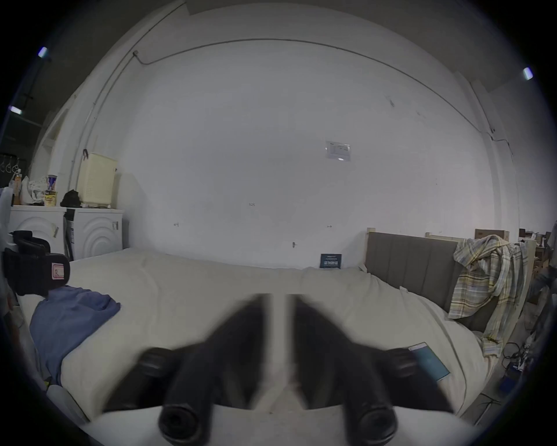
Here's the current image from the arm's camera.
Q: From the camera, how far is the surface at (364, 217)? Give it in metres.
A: 1.253
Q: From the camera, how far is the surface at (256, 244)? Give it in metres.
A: 1.238
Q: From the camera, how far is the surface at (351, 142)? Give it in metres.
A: 1.248
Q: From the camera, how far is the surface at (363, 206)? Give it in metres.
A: 1.253
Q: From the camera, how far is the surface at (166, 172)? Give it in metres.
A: 1.222
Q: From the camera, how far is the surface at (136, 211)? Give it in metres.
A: 1.217
